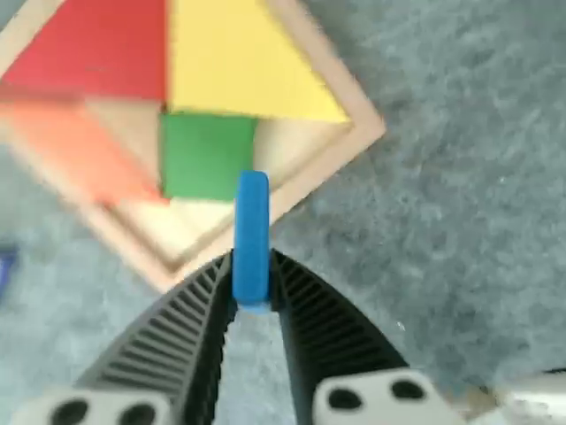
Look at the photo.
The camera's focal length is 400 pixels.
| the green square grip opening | 3.7 cm |
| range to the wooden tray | 15.9 cm |
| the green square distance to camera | 16.4 cm |
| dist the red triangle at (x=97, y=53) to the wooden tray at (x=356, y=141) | 10.5 cm |
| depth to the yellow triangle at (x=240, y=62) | 15.1 cm |
